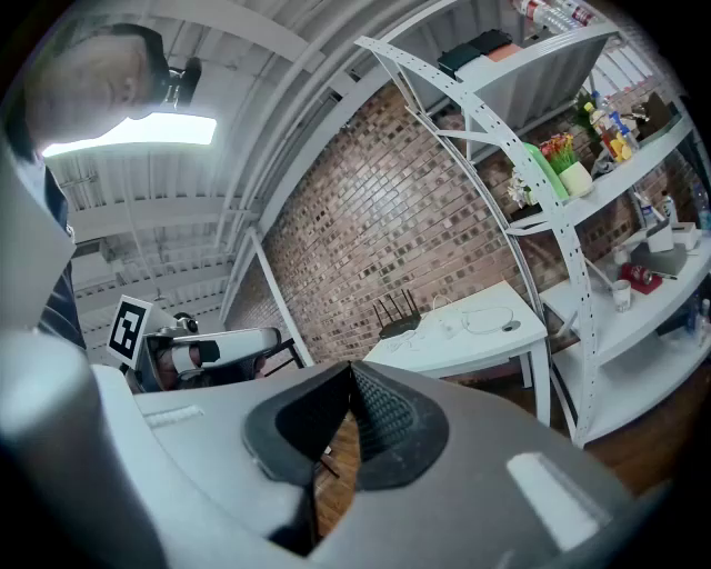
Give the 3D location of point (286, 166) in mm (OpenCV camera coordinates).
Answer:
(-729, -1217, 1532)

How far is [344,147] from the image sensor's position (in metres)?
1.124

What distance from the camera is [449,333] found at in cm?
62.7

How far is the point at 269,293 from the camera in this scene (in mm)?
2281

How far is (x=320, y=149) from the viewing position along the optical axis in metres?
1.240

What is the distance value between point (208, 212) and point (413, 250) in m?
2.153

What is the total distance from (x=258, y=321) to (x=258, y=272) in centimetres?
101.9

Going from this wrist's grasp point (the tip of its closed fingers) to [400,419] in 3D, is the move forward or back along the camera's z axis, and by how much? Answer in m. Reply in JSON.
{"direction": "back", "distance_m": 0.054}

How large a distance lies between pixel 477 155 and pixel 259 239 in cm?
239.5

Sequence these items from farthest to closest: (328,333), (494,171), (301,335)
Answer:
(301,335) > (328,333) > (494,171)

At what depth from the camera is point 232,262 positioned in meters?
3.155

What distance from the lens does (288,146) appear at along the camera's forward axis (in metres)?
1.360

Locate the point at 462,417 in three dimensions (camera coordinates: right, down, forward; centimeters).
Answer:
(3.6, 4.6, 4.1)

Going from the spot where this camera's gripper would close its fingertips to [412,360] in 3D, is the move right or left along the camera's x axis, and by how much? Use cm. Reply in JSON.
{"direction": "right", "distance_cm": 23.8}

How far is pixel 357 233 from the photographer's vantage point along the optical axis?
125.6 centimetres

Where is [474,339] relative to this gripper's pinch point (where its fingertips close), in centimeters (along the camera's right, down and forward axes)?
(42.4, 15.5, 38.1)

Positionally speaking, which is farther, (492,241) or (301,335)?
(301,335)

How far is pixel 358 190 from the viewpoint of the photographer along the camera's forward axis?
45.72 inches

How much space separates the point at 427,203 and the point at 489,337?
31.66 inches

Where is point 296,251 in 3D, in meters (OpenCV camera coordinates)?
(-0.623, -0.297, 1.737)

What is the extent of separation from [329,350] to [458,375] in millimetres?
1545

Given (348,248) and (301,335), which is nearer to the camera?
(348,248)

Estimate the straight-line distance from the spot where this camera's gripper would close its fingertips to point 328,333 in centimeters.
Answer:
172.7

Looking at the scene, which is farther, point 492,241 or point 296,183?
point 296,183

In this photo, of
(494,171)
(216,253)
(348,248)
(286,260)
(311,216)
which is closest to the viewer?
(494,171)

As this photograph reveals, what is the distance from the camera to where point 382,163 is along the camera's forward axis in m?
1.007

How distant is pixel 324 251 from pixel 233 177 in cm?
115.9
